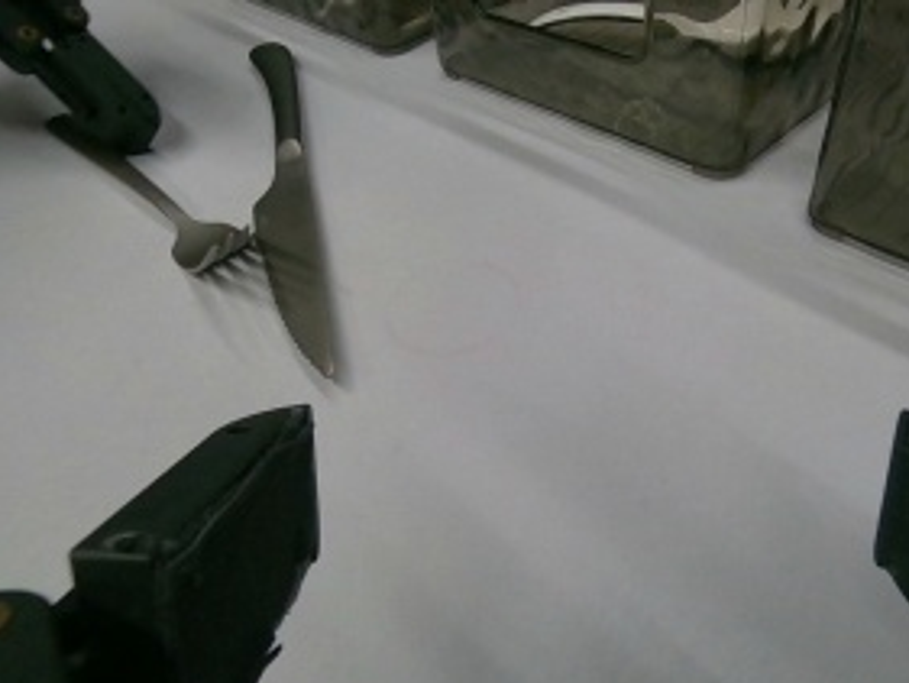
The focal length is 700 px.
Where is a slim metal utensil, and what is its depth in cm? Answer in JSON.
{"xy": [211, 241], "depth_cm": 23.3}
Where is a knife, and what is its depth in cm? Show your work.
Location: (286, 212)
Edge pixels: (252, 217), (316, 207)
Span in the image = sqrt((316 - 252)^2 + (217 - 207)^2) = 65 px
Actual span: about 2.3 cm
Depth = focal length * actual span / span in the image = 700 * 2.3 / 65 = 24.8 cm
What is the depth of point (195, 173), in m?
0.268
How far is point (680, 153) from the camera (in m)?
0.235
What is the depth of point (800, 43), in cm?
21.9
